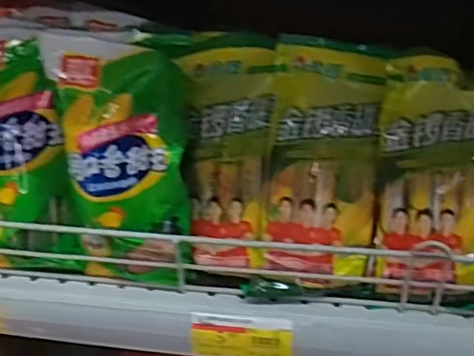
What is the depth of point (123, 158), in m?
0.417
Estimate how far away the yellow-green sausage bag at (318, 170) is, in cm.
44.3
